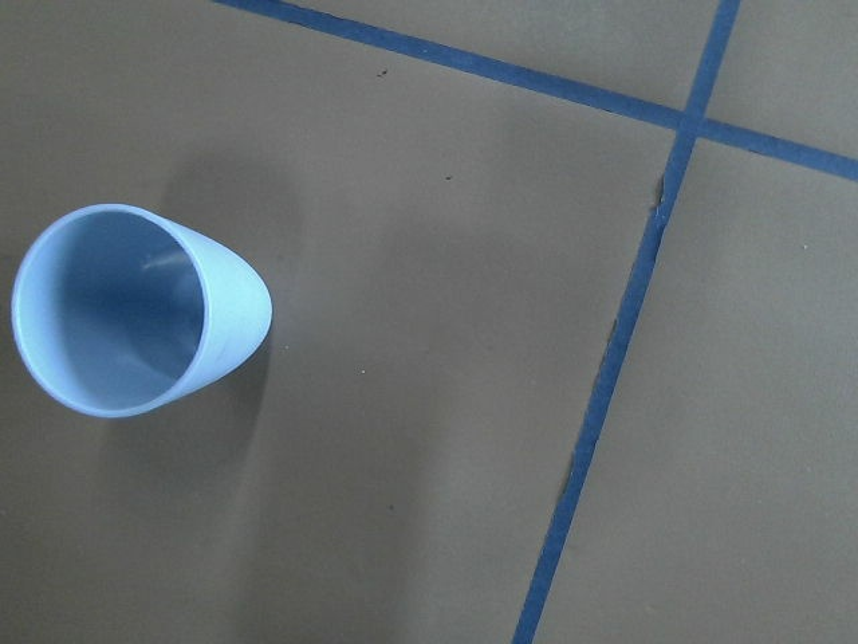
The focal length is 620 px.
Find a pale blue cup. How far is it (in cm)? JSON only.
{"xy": [136, 311], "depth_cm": 30.8}
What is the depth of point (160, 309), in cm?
31.6
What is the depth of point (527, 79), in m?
0.317
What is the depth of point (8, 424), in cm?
34.3
